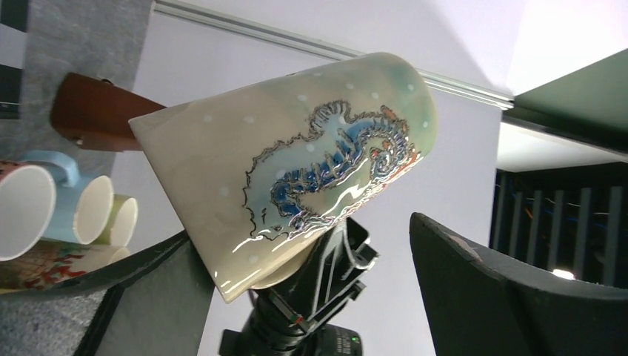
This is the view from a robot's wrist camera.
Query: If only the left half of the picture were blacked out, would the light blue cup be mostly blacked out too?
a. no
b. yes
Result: b. yes
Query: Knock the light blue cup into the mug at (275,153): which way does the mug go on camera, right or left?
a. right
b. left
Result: a. right
